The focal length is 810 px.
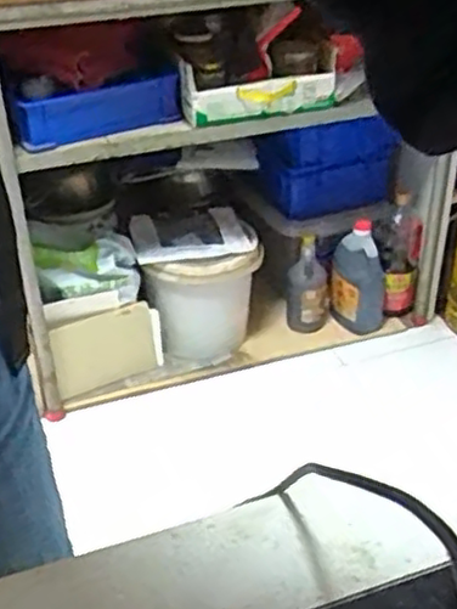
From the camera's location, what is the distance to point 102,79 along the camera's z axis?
1.457 meters

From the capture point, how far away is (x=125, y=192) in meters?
1.777

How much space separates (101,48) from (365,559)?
125.3cm

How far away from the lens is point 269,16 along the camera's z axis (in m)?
1.396

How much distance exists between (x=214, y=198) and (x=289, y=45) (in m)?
0.406

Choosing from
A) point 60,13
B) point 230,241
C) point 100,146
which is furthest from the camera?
point 230,241

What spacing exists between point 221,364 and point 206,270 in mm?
245

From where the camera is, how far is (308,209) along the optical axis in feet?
5.795

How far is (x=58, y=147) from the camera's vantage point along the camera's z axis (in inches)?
55.49

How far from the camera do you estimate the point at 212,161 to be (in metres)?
1.761

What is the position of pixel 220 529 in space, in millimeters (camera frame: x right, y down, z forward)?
(-4, 110, 392)

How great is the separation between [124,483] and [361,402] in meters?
0.699

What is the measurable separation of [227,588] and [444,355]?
1437mm

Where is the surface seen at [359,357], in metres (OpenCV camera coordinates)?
(0.289, 0.119, 1.778)

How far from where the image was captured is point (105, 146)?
138.7 centimetres

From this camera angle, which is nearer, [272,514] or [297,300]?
[272,514]

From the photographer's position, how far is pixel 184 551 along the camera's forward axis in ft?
1.250

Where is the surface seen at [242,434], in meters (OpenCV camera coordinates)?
(0.035, 0.321, 1.980)

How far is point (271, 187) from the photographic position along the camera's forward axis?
1.759 metres

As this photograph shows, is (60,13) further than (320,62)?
No

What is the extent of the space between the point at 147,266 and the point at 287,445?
579 millimetres

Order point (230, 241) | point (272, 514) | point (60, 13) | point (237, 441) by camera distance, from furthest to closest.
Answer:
1. point (237, 441)
2. point (230, 241)
3. point (60, 13)
4. point (272, 514)

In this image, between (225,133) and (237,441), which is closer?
(225,133)
